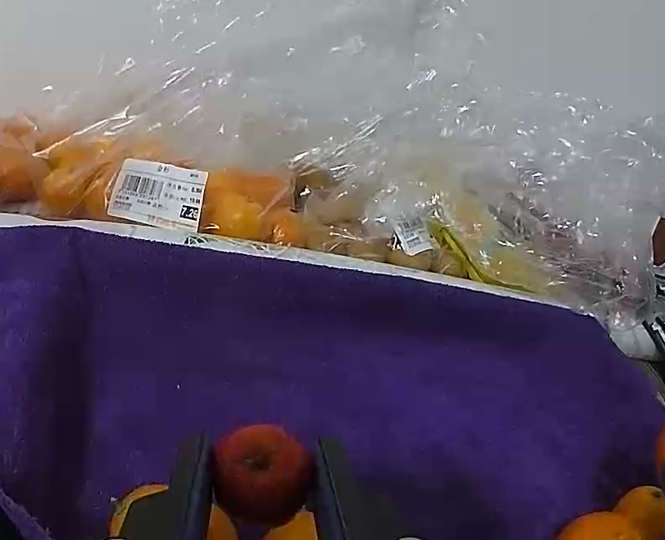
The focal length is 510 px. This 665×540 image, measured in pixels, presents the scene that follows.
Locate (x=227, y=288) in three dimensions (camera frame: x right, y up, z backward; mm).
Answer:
(-47, -8, -226)

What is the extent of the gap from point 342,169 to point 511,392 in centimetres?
17.6

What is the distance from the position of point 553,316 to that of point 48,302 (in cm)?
28.0

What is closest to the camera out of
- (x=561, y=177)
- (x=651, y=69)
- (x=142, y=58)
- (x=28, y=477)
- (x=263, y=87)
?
(x=28, y=477)

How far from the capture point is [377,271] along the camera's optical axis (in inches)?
10.54

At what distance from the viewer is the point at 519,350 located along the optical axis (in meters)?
0.29

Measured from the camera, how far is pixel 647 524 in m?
0.18

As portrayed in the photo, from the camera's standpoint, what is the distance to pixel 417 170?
32.8 centimetres

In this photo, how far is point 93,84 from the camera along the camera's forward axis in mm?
286

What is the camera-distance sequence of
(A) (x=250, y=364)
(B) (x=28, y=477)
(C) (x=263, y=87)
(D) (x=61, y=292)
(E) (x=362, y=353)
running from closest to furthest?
1. (B) (x=28, y=477)
2. (D) (x=61, y=292)
3. (A) (x=250, y=364)
4. (E) (x=362, y=353)
5. (C) (x=263, y=87)

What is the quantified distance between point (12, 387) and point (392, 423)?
6.14 inches

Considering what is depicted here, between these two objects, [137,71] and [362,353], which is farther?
[137,71]

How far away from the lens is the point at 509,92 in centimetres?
35.4

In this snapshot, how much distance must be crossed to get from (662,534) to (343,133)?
29.8 centimetres

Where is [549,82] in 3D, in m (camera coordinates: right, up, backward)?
(0.212, 0.182, -0.440)

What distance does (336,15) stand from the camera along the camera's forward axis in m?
0.31

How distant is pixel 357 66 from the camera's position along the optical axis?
33.2 centimetres

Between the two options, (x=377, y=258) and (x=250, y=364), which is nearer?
(x=250, y=364)

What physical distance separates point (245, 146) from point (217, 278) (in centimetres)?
12.0

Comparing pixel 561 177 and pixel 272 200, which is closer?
pixel 272 200

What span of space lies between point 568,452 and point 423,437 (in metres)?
0.09

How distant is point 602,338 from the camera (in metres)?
0.30

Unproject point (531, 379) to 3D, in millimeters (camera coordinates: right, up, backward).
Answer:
(119, -62, -283)
